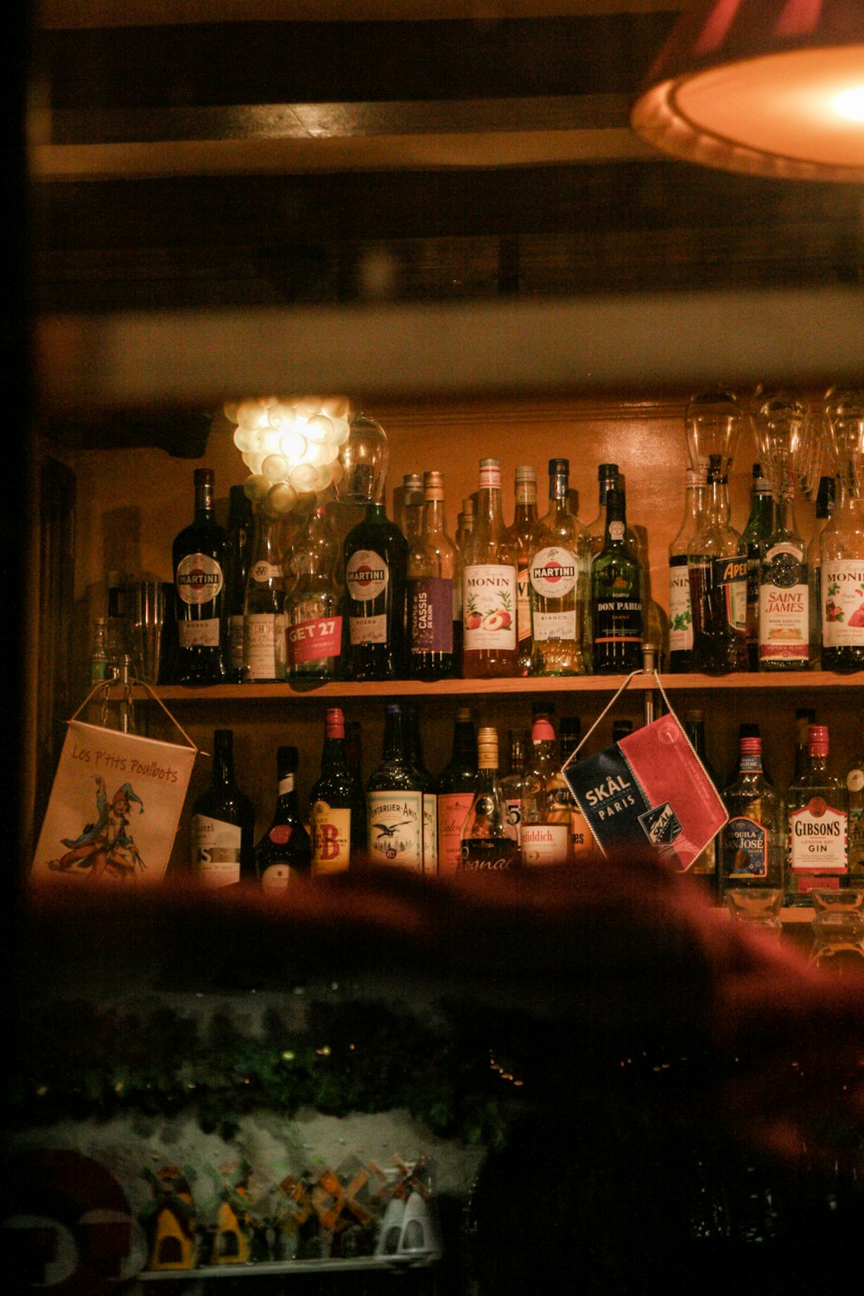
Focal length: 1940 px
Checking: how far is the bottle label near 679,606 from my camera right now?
283.2cm
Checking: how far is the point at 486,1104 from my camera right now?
153.1cm
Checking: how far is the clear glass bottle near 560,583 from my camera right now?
285.2cm
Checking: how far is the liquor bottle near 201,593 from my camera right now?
281.8cm
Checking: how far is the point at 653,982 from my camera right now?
153.9cm
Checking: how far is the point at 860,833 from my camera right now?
279.3cm
